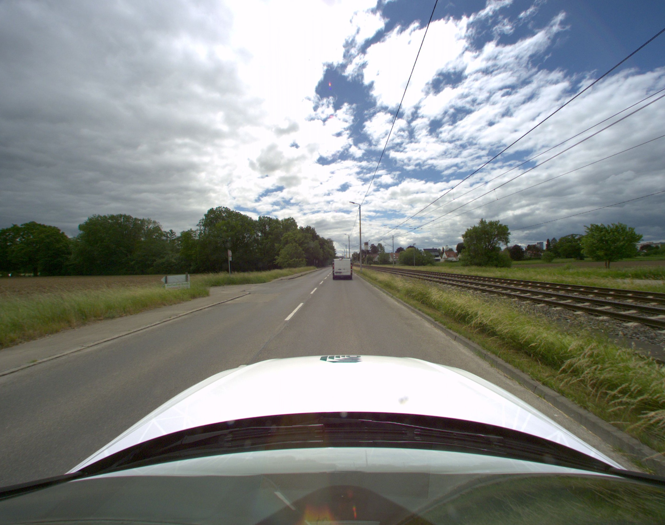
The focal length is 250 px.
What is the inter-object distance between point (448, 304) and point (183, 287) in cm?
1213

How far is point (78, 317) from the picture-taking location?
6.92 meters

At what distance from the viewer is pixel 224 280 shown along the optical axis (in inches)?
829

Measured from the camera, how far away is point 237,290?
16.9 m

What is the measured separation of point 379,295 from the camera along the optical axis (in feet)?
38.5

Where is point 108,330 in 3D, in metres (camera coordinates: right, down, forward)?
(-5.86, 1.74, 6.37)

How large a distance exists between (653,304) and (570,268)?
24199 mm

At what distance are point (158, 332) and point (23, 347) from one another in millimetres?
2348

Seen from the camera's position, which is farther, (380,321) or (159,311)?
(159,311)

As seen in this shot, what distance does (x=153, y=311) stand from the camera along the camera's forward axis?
346 inches

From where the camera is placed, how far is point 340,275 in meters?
22.3

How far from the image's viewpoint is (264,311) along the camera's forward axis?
27.2 ft

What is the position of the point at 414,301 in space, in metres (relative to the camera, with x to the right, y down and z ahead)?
(2.74, 1.42, 8.79)

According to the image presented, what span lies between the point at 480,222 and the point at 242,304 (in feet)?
148

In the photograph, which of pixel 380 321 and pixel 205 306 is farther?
pixel 205 306

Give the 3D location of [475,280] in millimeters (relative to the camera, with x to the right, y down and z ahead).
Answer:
(10670, 1449, 19171)

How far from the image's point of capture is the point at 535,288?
13236 mm

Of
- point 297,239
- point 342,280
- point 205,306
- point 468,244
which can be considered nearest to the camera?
point 205,306

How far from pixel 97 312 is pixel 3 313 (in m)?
1.87

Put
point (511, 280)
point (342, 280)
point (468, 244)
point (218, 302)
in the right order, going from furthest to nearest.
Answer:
point (468, 244) → point (342, 280) → point (511, 280) → point (218, 302)

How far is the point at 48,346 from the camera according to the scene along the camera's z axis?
5148mm

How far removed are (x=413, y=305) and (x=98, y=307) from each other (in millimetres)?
9777

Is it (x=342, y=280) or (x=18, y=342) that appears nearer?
(x=18, y=342)
